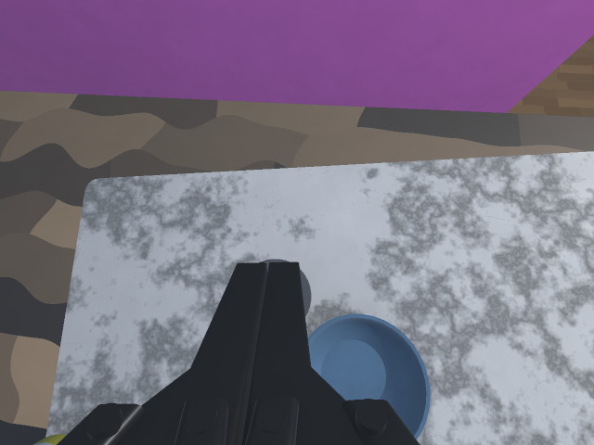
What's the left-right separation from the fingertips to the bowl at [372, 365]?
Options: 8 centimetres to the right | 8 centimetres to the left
8 centimetres to the right
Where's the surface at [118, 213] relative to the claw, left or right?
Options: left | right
left
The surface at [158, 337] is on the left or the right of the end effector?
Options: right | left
left
